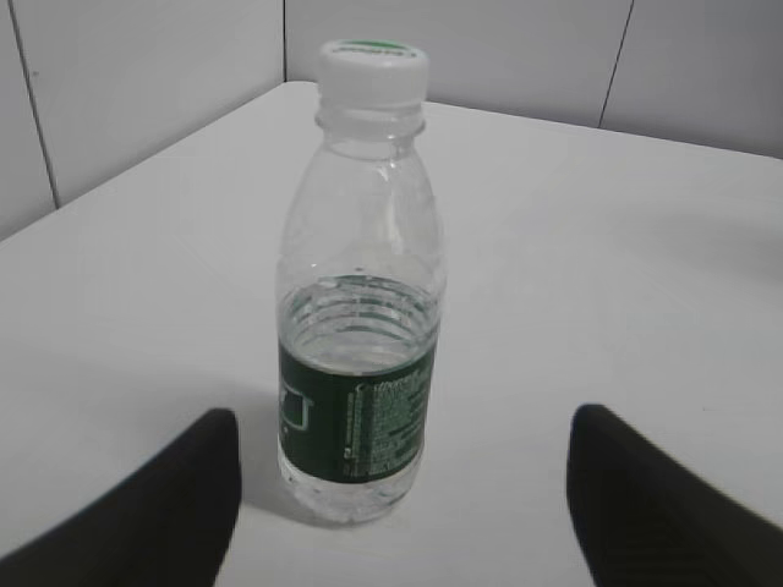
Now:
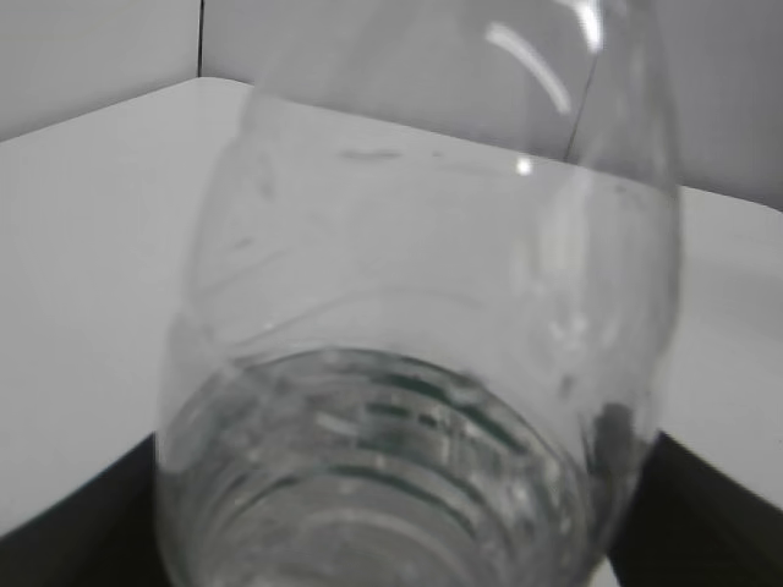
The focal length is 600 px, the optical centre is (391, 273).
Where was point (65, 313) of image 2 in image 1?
[215, 268]
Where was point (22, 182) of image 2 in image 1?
[174, 184]
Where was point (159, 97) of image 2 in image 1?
[256, 103]
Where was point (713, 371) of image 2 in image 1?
[654, 295]
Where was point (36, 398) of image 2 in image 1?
[207, 314]
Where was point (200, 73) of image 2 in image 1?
[285, 78]
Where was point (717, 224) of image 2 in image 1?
[717, 178]
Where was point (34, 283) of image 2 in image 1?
[195, 250]
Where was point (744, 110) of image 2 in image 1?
[754, 72]
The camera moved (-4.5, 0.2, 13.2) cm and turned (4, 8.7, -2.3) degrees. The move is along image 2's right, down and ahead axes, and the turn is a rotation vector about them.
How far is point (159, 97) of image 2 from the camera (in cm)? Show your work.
Same point in image 1: (256, 103)
Lens distortion: small
With the camera's turn undone = (256, 103) rotated by (-4, -8.7, 2.3) degrees = (166, 134)
Shift in y = 134 - 97 = 37 px
Pixels from centre = 134 - 273 = -139 px
Depth = (focal length * move down - pixels from centre * move ahead) / shift = (600 * 0.2 - (-139) * 13.2) / 37 = (120 - (-1834.8)) / 37 = 1954.8 / 37 = 52.8 cm
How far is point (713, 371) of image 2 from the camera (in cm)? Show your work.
Same point in image 1: (654, 295)
Lens distortion: small
With the camera's turn undone = (654, 295) rotated by (-4, -8.7, 2.3) degrees = (551, 343)
Shift in x = 551 - 713 = -162 px
Pixels from centre = 551 - 391 = 160 px
Depth = (focal length * move right - pixels from centre * move ahead) / shift = (600 * (-4.5) - 160 * 13.2) / (-162) = (-2700 - 2112) / (-162) = -4812 / (-162) = 29.7 cm
